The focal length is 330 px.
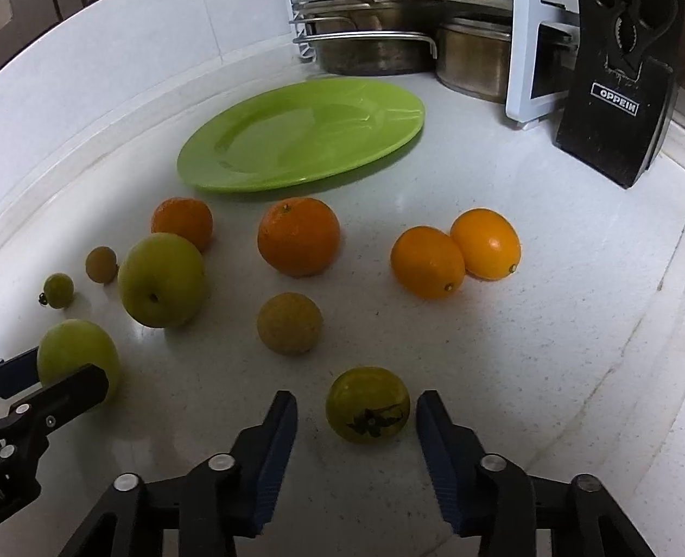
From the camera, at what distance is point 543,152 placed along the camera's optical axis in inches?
9.15

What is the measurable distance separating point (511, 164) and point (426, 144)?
2.70 inches

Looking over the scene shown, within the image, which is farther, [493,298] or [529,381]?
[493,298]

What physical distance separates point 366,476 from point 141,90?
1.819ft

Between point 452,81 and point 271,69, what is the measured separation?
30.7 centimetres

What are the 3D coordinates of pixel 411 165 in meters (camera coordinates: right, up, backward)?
(0.049, 0.083, -0.231)

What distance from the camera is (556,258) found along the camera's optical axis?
0.529 feet

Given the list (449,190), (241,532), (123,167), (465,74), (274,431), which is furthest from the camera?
(123,167)

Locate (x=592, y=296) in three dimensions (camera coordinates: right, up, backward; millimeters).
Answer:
(133, -6, -142)

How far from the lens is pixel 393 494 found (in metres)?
0.10

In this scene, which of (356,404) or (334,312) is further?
(334,312)

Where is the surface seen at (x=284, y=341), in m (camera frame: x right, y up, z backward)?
(-0.024, -0.025, -0.134)

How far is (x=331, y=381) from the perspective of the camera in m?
0.14

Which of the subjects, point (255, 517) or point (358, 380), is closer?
point (255, 517)

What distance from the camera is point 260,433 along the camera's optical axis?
8.6 centimetres

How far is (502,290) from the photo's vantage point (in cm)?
15.3

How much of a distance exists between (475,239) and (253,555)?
0.16 metres

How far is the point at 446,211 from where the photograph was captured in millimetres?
194

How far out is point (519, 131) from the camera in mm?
258

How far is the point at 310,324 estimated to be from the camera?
135 mm

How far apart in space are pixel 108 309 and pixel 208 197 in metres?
0.11

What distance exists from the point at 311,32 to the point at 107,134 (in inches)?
12.94

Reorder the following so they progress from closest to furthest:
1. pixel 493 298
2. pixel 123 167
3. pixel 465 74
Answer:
pixel 493 298 < pixel 465 74 < pixel 123 167
